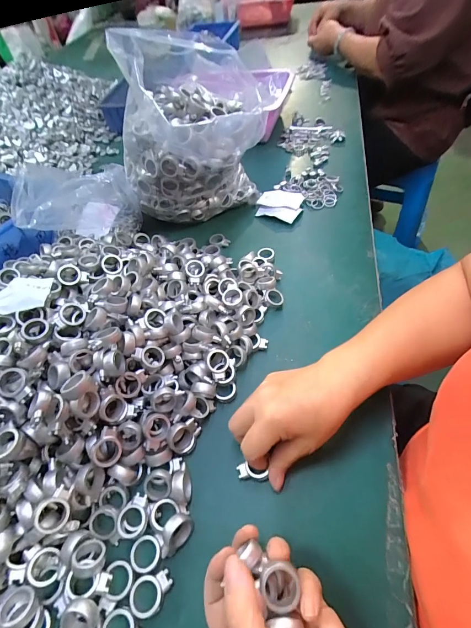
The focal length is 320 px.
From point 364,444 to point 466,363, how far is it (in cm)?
12.7

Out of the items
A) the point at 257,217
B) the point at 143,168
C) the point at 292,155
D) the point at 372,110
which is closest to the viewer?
the point at 143,168

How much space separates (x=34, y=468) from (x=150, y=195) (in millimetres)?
374

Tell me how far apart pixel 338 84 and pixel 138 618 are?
37.79 inches

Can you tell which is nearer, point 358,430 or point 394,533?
point 394,533

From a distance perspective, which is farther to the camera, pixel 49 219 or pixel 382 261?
pixel 382 261

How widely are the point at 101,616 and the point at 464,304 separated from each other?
1.315ft

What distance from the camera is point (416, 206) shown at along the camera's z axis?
42.30 inches

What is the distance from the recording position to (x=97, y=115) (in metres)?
0.86

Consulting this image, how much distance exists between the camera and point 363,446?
0.31 meters

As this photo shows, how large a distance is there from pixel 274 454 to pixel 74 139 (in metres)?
0.85

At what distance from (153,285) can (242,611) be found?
0.31 metres

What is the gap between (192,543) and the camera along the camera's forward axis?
27.7 centimetres

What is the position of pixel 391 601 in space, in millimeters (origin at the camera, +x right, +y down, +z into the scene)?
(119, 219, 241)

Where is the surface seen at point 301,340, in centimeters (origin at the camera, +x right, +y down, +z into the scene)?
(8.1, 3.3, 38.9)

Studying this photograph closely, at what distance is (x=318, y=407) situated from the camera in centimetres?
26.5

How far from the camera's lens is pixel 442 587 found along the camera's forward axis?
0.656 ft

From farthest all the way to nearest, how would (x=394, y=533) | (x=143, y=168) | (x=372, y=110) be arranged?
(x=372, y=110), (x=143, y=168), (x=394, y=533)

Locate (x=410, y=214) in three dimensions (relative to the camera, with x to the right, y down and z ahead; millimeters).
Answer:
(607, -346, 1101)

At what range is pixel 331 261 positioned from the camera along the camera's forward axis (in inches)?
18.21

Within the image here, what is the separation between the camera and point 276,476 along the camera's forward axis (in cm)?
28.8

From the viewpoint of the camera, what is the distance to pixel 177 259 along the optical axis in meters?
0.44
